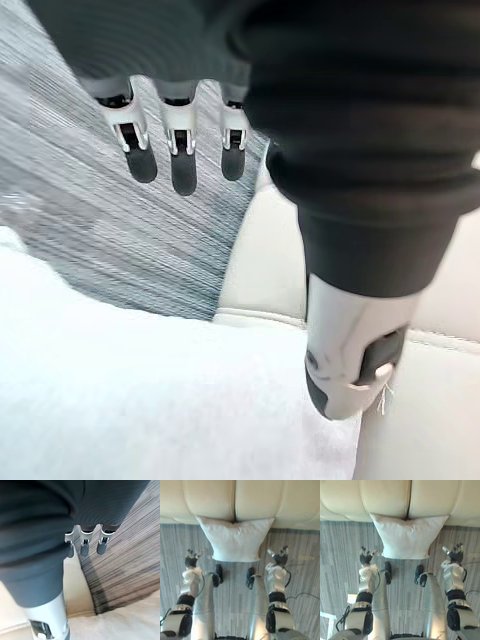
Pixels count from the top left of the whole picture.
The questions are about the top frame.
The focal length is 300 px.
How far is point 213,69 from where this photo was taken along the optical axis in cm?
6.5

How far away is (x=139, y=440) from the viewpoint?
0.569ft

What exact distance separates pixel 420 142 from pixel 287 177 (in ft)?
0.075

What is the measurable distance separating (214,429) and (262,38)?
0.210 metres

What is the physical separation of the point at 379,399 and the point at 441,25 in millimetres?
246

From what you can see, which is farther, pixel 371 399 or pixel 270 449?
pixel 270 449

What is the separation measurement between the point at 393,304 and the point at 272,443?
7.10 inches

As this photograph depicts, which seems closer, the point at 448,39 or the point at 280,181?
the point at 448,39

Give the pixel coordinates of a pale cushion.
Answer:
[83,390]

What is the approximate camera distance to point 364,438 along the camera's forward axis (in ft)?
0.712

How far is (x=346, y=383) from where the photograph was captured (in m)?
0.085

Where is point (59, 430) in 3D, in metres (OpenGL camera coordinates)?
(-0.103, -0.109, -0.167)

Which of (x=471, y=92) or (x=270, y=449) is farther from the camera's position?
(x=270, y=449)

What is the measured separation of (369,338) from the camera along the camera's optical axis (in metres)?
0.073

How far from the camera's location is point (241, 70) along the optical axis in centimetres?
6.2

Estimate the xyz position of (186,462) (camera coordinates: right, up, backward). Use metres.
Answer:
(-0.031, -0.130, -0.172)

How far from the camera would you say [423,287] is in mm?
67

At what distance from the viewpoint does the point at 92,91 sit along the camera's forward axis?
10.6 cm
